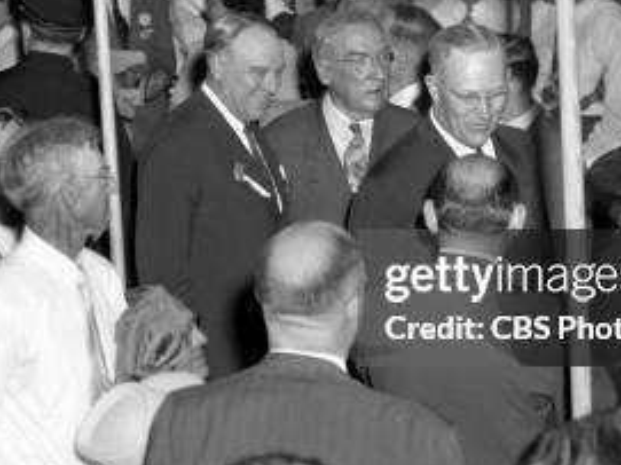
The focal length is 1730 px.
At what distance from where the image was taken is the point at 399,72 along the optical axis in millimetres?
6419

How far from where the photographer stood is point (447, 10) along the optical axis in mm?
7592

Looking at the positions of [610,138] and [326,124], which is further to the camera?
[610,138]

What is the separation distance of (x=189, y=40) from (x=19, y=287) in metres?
4.15

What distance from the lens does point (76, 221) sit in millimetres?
4114

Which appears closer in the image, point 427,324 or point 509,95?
point 427,324

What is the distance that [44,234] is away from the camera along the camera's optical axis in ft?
13.4

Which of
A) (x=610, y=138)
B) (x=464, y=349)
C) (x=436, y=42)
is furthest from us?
(x=610, y=138)

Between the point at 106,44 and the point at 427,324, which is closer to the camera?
the point at 427,324

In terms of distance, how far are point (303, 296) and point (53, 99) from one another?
3.02m

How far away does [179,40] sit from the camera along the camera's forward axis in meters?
8.07

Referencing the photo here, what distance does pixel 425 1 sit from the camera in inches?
302

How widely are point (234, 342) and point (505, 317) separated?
1.61 meters

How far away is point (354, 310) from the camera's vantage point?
3.53m

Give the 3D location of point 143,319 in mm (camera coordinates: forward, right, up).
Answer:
(3963, -383, -199)

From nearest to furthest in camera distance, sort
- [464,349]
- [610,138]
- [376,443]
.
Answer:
1. [376,443]
2. [464,349]
3. [610,138]

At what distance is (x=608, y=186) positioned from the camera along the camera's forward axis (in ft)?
14.7

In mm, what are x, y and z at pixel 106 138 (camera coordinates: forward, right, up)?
(5600, -663, 305)

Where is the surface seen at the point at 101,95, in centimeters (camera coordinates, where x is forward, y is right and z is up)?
(555, -67, 44)

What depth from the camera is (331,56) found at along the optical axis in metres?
5.86

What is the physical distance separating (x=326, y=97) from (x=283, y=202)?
49cm

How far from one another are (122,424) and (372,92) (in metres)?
2.34

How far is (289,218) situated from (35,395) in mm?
1897
